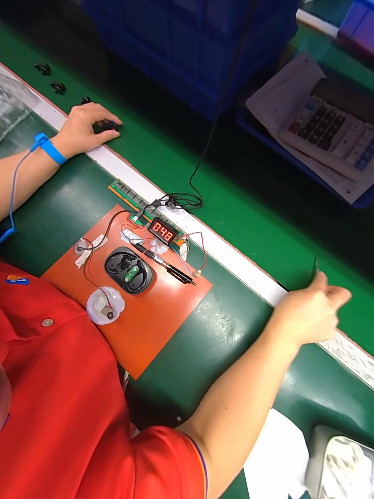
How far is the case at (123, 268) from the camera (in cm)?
31.4
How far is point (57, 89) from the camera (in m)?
0.439
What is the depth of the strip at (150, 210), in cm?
36.0
